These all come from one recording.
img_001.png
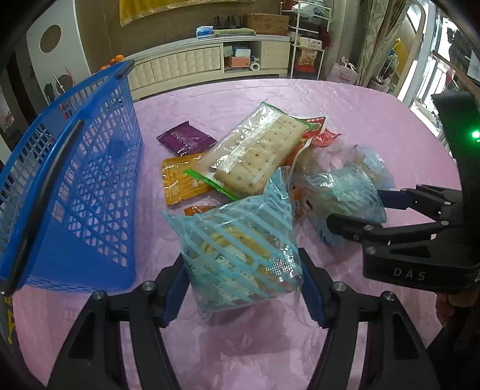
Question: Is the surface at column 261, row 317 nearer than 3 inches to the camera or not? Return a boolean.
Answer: False

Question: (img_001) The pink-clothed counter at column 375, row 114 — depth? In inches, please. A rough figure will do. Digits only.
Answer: 11

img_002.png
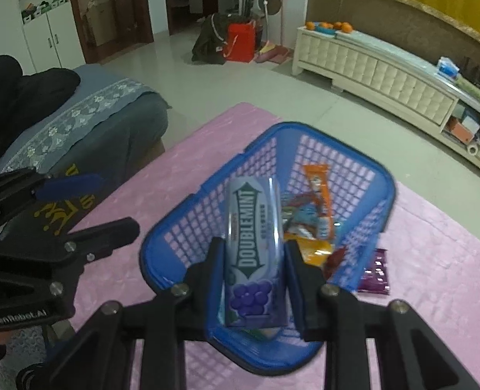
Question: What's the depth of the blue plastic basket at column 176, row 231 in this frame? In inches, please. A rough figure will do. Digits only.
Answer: 9

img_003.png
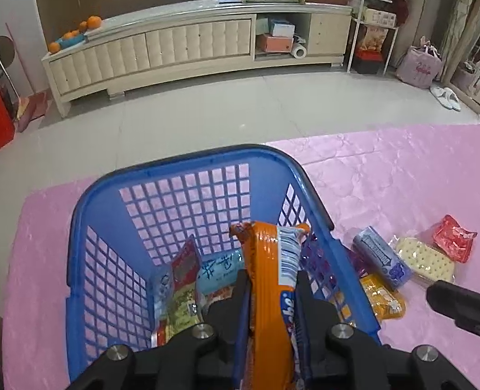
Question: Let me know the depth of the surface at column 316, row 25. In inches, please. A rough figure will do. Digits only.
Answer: 51

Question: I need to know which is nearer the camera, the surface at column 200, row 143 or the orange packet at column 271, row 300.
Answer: orange packet at column 271, row 300

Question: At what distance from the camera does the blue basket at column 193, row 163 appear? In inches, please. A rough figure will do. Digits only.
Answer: 8

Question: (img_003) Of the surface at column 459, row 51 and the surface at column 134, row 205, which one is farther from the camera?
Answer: surface at column 459, row 51

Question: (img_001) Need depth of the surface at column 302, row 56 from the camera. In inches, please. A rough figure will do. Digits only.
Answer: 45

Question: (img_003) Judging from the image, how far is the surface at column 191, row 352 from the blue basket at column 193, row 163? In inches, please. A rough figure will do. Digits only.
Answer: 7

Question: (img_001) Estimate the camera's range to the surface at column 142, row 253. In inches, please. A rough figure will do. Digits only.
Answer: 6

